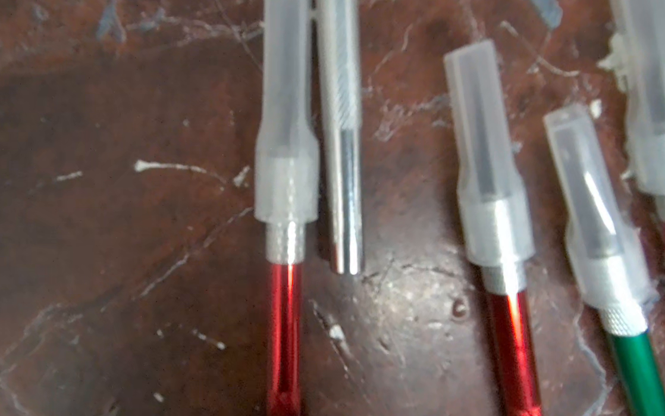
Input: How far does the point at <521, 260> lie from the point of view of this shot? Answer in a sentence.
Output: The camera is separated from the point at <521, 260> by 86 millimeters.
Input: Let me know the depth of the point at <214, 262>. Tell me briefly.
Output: The depth of the point at <214, 262> is 85 millimeters.
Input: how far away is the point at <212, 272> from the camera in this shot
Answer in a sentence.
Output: From the lens, the point at <212, 272> is about 85 millimeters away.
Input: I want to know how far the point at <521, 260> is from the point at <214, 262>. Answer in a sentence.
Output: The vector from the point at <521, 260> to the point at <214, 262> has a length of 63 millimeters.
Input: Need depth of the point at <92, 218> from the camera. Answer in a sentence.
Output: The camera is separated from the point at <92, 218> by 79 millimeters.
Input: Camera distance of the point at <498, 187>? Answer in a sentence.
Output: Seen from the camera, the point at <498, 187> lies at a depth of 82 millimeters.
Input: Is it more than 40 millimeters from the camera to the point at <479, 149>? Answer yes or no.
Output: yes
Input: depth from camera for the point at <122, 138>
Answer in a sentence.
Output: The range from the camera to the point at <122, 138> is 77 millimeters.
